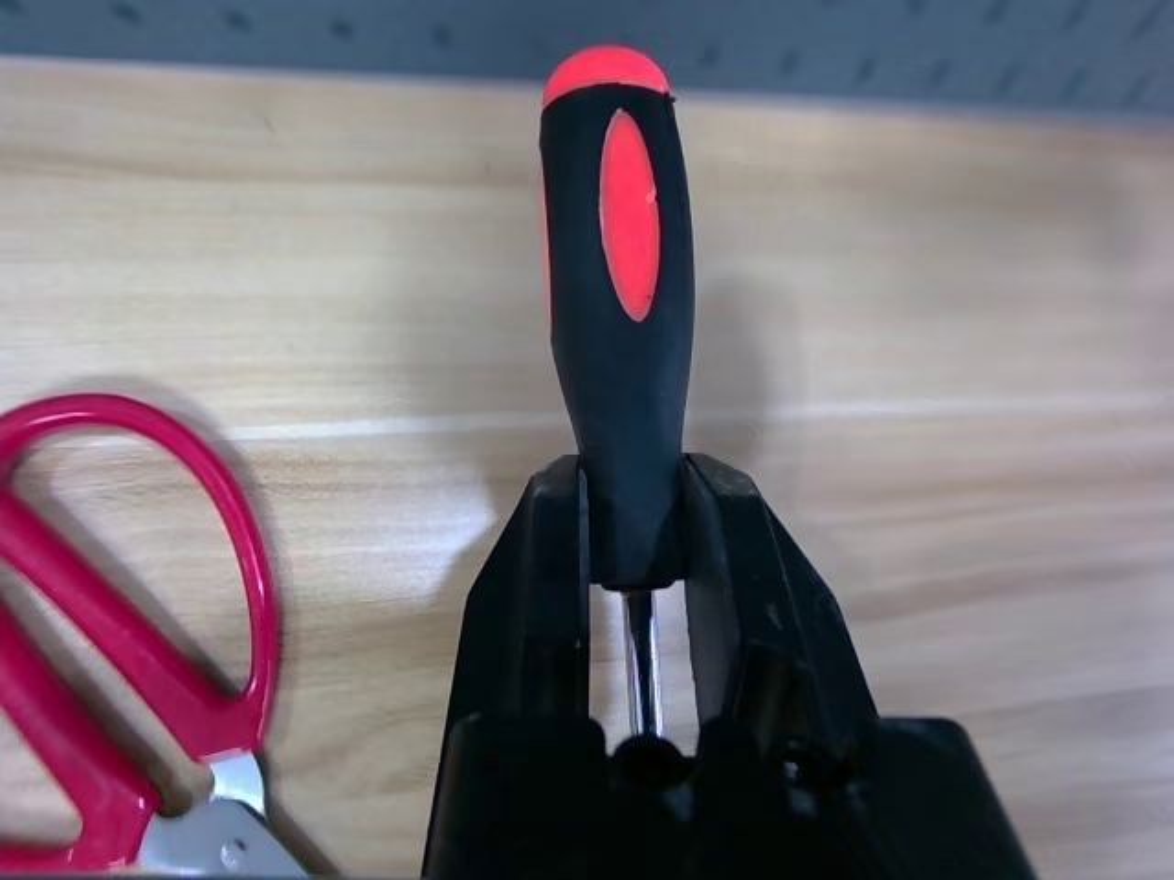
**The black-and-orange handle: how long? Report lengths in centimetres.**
9.0

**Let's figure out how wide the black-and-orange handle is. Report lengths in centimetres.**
2.4

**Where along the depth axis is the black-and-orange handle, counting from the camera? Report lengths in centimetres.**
11.7

